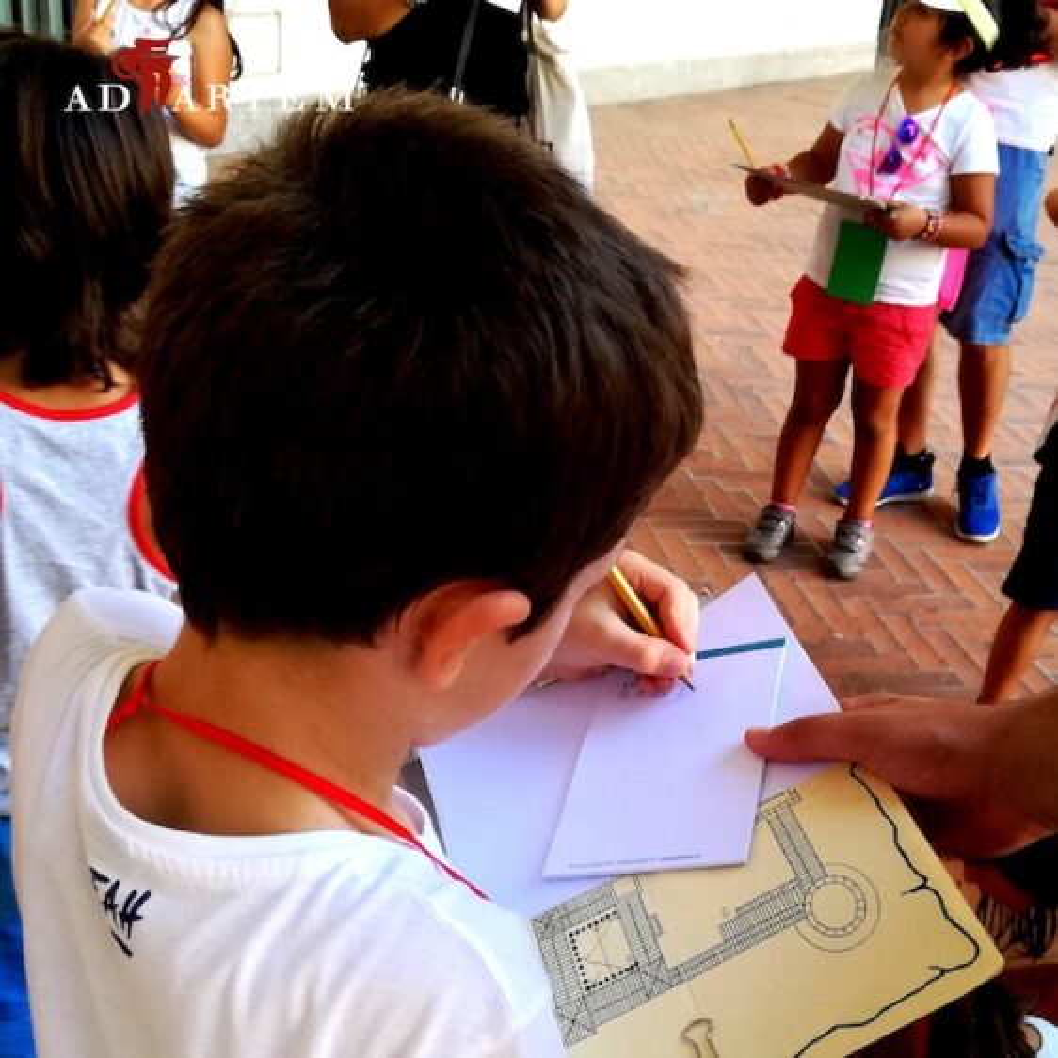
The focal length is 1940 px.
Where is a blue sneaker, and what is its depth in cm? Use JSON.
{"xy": [900, 480], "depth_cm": 271.9}
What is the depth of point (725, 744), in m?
1.04
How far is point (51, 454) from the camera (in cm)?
122.5
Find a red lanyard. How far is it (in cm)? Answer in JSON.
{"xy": [277, 767], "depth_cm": 83.4}
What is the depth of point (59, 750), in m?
0.88
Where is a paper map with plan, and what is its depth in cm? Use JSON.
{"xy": [770, 940], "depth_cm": 93.9}
